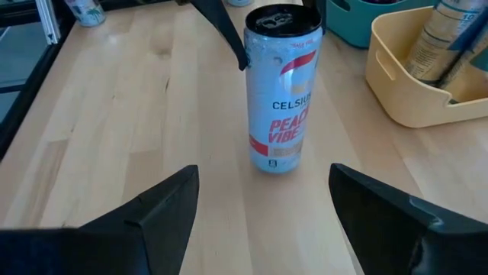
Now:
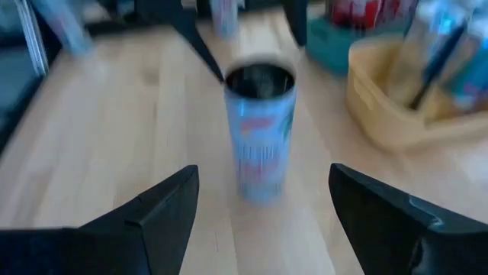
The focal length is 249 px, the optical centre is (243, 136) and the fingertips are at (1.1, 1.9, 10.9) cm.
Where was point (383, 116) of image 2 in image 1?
[406, 90]
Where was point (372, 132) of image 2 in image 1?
[391, 108]
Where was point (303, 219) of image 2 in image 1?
[317, 193]
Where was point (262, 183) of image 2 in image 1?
[277, 156]
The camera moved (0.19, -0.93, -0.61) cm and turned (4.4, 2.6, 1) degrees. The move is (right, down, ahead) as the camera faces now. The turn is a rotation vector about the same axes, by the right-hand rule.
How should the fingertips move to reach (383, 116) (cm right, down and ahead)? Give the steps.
Match in image 1: (406, 90)
Lens distortion: small
Corrected for the turn = (406, 90) rotated by (-4.4, -2.6, -1) degrees = (388, 108)
Disparity in y = 108 − 116 = -8 px, too small to triangulate
Estimated depth ≈ 28.4 cm
Right of the camera ≈ 16.2 cm
Down from the camera ≈ -2.3 cm
Offset = (right, down, depth) − fingertips = (16.2, -2.3, 28.4) − (1.1, 1.9, 10.9) = (15.1, -4.2, 17.5) cm
Between the fingers? no
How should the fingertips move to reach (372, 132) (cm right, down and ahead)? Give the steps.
Match in image 1: (391, 108)
Lens distortion: small
Corrected for the turn = (391, 108) rotated by (-4.4, -2.6, -1) degrees = (375, 125)
Disparity in y = 125 − 132 = -7 px, too small to triangulate
Estimated depth ≈ 32.0 cm
Right of the camera = (x − centre x) × depth ÷ focal length = (372 − 243) × 32.0 ÷ 249 = 16.6 cm
Down from the camera = (y − centre y) × depth ÷ focal length = (132 − 136) × 32.0 ÷ 249 = -0.5 cm
Offset = (right, down, depth) − fingertips = (16.6, -0.5, 32.0) − (1.1, 1.9, 10.9) = (15.5, -2.4, 21.1) cm
Between the fingers? no
